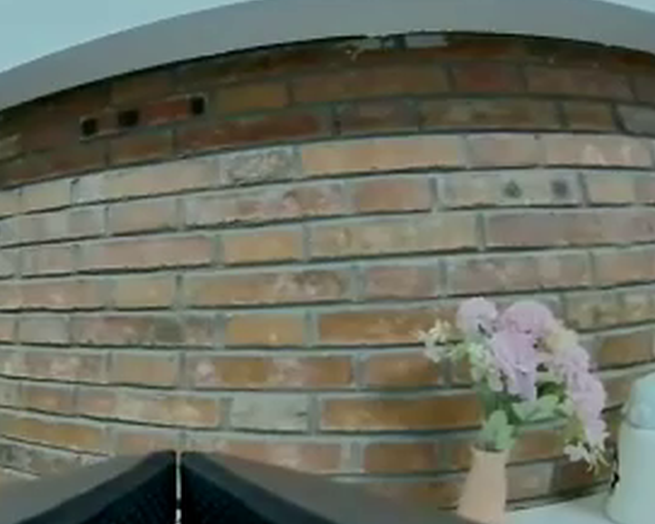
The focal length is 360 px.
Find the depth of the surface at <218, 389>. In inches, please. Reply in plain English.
The surface at <218, 389> sits 18.4 in from the camera.
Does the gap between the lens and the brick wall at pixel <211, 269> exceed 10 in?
yes
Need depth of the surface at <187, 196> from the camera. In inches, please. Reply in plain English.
The surface at <187, 196> has a depth from the camera of 19.4 in.
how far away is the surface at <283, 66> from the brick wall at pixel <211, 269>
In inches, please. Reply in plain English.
Between the brick wall at pixel <211, 269> and the surface at <283, 66>, the distance is 13.0 in.
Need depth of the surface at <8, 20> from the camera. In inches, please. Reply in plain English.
The camera sees the surface at <8, 20> at a depth of 14.0 in.
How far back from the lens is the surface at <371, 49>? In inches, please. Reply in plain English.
The depth of the surface at <371, 49> is 21.2 in.
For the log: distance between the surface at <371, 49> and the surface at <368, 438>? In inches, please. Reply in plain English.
The estimated distance from the surface at <368, 438> to the surface at <371, 49> is 21.9 in.
